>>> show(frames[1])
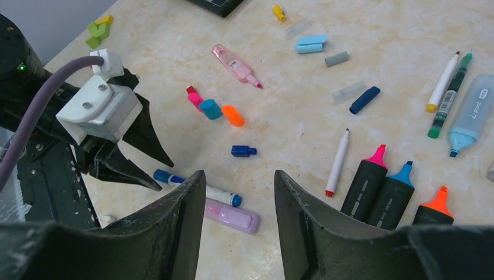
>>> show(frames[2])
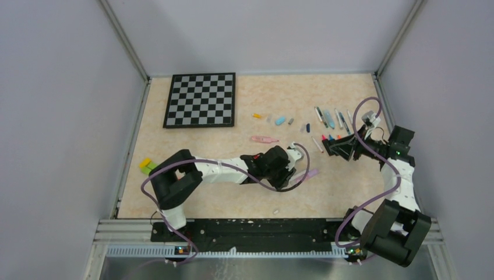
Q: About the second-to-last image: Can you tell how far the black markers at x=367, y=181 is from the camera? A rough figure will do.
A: 26 centimeters
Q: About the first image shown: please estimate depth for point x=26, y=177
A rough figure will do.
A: 49 centimeters
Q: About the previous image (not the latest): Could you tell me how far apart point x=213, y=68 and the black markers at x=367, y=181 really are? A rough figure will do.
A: 31 centimeters
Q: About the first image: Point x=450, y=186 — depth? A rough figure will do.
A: 25 centimeters
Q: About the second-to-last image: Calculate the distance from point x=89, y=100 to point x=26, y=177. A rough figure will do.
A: 43 centimeters
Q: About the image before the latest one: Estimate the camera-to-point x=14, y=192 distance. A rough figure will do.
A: 48 centimeters
